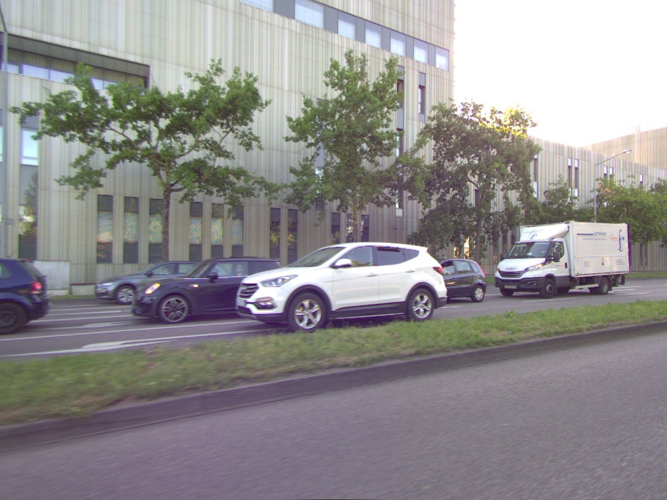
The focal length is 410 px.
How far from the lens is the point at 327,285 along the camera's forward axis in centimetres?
753

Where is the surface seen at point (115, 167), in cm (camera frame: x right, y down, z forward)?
(-1219, -446, 2318)

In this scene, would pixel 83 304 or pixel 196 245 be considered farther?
pixel 196 245

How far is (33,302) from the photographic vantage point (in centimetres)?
800

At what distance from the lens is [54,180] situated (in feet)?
71.3

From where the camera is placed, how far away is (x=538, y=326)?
6921 millimetres

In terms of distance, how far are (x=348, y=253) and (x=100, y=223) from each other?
19.7 meters

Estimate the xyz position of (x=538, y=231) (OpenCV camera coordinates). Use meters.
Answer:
(8.20, -0.71, 16.30)

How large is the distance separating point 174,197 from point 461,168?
1773 cm

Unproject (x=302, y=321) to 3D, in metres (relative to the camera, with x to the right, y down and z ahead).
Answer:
(-0.55, 1.21, 7.26)

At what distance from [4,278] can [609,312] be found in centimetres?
1180

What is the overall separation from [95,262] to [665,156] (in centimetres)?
7870

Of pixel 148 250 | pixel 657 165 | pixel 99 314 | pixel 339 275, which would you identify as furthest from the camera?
pixel 657 165

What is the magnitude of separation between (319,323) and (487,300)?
7.01 meters

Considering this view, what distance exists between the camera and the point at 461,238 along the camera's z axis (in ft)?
103

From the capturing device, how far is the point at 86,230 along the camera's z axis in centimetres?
2244

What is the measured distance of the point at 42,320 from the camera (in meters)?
8.76

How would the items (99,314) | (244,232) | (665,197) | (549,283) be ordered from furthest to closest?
(665,197) → (244,232) → (549,283) → (99,314)

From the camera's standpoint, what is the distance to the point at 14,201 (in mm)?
20920

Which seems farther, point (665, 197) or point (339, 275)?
point (665, 197)

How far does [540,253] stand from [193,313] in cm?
1271

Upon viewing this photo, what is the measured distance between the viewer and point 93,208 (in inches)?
890

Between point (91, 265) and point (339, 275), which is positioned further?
point (91, 265)
